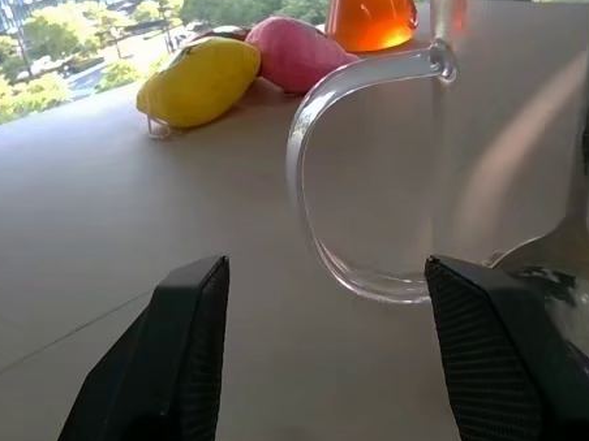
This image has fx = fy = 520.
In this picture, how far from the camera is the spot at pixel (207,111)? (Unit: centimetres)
The spot at pixel (207,111) sits about 36.1 centimetres away.
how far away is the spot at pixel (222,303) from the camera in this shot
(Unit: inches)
Maybe 3.7 inches.
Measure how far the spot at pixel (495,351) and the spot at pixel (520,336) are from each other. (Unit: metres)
It's about 0.005 metres.
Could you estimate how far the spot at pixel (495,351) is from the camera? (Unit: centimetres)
Estimated at 7.2 centimetres.
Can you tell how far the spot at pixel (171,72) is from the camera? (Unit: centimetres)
The camera is 36.0 centimetres from the spot at pixel (171,72).
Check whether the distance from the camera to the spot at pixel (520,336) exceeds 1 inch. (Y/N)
Y
